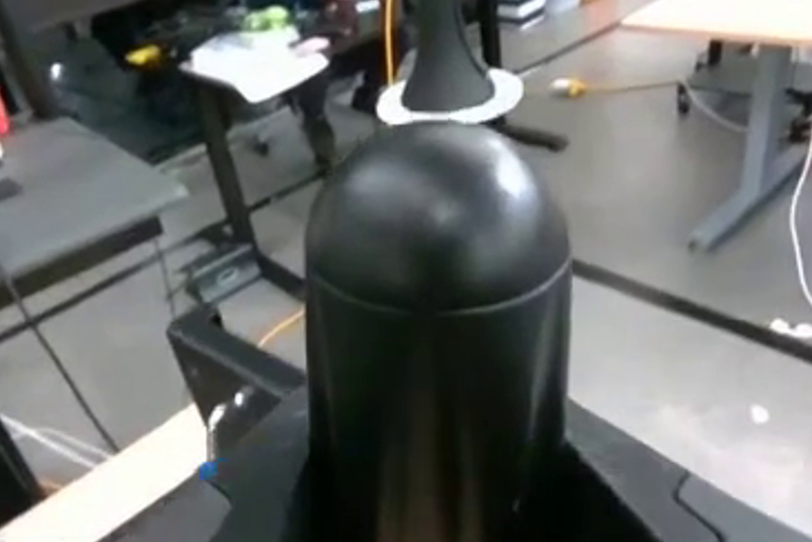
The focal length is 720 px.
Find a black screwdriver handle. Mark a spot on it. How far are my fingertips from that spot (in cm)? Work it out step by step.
Where the fingertips would meet: pixel (424, 417), depth: about 10.9 cm
Black screwdriver handle: pixel (431, 316), depth: about 6.9 cm
Ahead = object depth - fingertip depth = 6.9 - 10.9 = -4.0 cm
Right of the fingertips: about -0.3 cm
Down from the fingertips: about -1.6 cm
Distance = sqrt(ahead^2 + right^2 + down^2) = sqrt((-4.0)^2 + (-0.3)^2 + (-1.6)^2) = 4.3 cm
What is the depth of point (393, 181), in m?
0.07
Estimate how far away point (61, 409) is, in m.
2.18
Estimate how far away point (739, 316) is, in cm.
201.6
